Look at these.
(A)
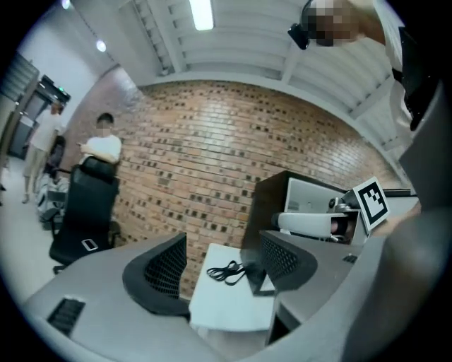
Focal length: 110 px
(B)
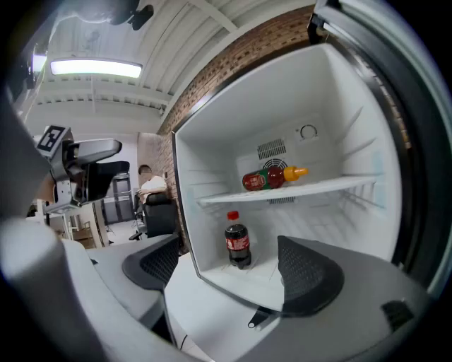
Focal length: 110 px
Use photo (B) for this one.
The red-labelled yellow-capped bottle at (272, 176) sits 0.236 m from the camera.
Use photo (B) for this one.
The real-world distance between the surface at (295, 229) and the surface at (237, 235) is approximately 0.194 m.
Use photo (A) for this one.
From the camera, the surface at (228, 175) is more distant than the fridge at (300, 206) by 0.317 m.
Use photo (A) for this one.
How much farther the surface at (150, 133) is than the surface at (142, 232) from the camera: 0.202 m.
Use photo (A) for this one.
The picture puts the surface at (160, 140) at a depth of 0.940 m.
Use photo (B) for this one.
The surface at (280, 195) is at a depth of 0.152 m.
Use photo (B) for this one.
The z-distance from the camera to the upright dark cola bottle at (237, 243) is 0.245 m.
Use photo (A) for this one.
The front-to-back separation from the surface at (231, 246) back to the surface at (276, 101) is 0.274 m.
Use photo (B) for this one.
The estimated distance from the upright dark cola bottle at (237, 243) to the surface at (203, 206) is 0.137 m.
